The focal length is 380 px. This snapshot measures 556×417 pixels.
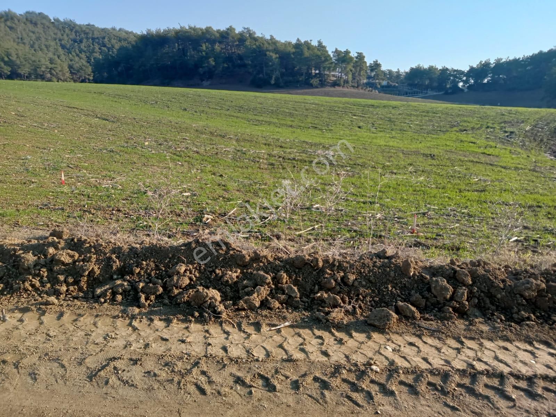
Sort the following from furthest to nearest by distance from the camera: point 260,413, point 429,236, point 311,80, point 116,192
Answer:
point 311,80, point 116,192, point 429,236, point 260,413

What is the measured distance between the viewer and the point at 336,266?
471 cm

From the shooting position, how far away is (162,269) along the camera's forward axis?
15.4ft

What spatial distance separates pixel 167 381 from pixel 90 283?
2011 millimetres

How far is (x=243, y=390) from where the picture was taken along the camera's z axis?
312 cm

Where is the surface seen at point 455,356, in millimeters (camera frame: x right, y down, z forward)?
(1682, 1399, 3604)

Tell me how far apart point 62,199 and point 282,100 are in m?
34.1

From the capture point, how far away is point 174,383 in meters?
3.16

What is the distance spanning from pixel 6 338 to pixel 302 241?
4.50m

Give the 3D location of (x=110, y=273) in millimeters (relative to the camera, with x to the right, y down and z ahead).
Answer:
(-2054, 796, 4676)

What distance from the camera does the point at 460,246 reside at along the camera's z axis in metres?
7.46

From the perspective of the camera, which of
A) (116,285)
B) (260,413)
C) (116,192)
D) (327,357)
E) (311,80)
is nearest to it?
(260,413)

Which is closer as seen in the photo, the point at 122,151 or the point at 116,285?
the point at 116,285

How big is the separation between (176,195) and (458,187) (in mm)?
9364

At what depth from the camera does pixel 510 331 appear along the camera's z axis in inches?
157

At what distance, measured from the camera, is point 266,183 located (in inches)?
485

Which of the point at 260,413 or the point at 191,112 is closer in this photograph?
the point at 260,413

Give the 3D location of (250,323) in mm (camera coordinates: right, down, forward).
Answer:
(-289, 1214, 4039)

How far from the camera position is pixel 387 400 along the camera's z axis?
3072 mm

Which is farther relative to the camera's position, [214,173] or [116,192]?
[214,173]

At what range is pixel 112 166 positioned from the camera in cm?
1277

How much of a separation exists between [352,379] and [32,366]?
2.79 meters

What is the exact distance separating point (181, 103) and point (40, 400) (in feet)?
112
